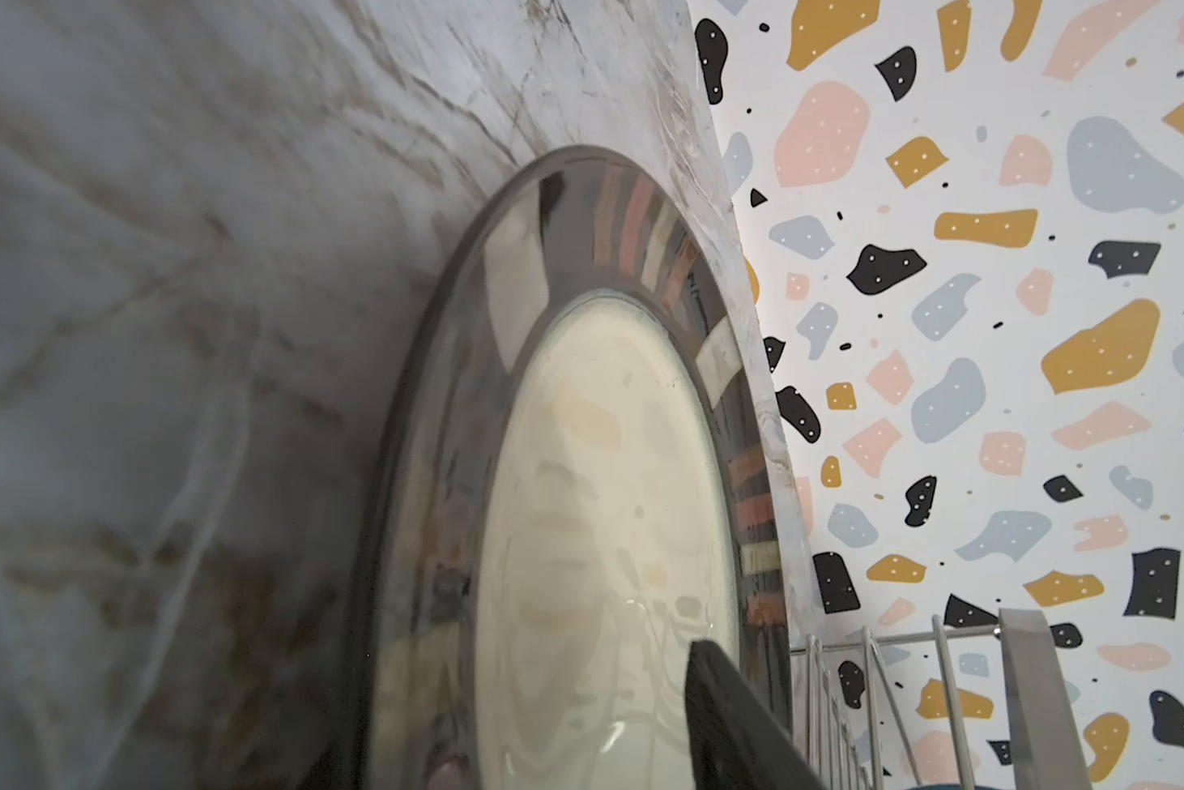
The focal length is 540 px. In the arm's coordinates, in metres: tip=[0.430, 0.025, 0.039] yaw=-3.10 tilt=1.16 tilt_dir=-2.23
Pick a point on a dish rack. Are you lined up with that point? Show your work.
Dish rack: pixel (1047, 750)
Spot straight below the gripper: (477, 675)
Error right in the image ~ 0.186 m
Error up in the image ~ -0.040 m
Image right, in the arm's axes = (cos(yaw), sin(yaw)) = (cos(-3.10), sin(-3.10)) = (-0.999, -0.042)
Image up, in the arm's axes = (-sin(yaw), cos(yaw)) = (0.042, -0.999)
Move = error right * image right + error up * image up = 0.186 * (-0.999, -0.042) + (-0.040) * (0.042, -0.999) = (-0.187, 0.032) m
New position = tip + move = (0.430, 0.025) + (-0.187, 0.032) = (0.243, 0.057) m
Distance to move = sqrt((-0.187)**2 + 0.032**2) = 0.190 m
Lined up (within 0.02 m)? 0.190 >= 0.02, so no
